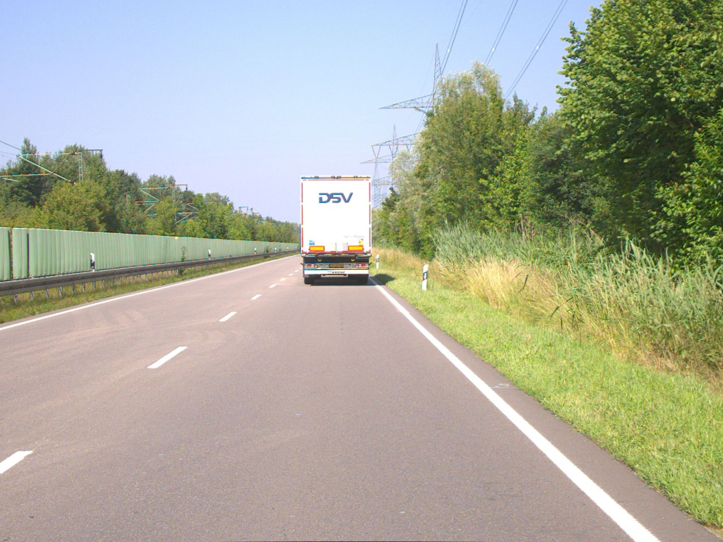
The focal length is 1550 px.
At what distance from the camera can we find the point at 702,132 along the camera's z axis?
26.6 m

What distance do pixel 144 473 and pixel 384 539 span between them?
2.73 m

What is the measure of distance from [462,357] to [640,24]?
8.81 meters

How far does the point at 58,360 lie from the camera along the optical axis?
65.4ft

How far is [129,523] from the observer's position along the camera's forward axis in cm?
845

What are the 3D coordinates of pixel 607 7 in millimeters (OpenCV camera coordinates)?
(5088, -5407, 32043)

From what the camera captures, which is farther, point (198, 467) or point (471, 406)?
point (471, 406)

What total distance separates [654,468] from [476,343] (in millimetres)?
12972

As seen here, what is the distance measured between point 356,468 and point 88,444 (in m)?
2.40

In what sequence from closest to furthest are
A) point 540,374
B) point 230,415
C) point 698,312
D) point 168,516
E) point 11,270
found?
point 168,516
point 230,415
point 540,374
point 698,312
point 11,270

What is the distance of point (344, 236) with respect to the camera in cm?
5554

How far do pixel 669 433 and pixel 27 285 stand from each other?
2565 centimetres

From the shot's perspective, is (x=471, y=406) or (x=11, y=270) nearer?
(x=471, y=406)

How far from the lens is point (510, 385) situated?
16820mm

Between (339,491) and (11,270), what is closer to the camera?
(339,491)

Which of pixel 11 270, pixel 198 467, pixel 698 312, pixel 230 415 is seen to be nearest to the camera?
pixel 198 467

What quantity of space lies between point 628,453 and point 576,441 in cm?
83

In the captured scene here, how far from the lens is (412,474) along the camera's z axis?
10.2 metres

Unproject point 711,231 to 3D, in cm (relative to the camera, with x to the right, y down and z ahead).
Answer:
(604, -68, 2684)

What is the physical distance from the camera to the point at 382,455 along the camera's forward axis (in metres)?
11.4

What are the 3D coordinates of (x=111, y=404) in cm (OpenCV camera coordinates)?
(-237, 126, 1467)

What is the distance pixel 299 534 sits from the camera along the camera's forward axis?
26.9ft

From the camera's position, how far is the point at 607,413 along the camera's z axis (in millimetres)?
13220
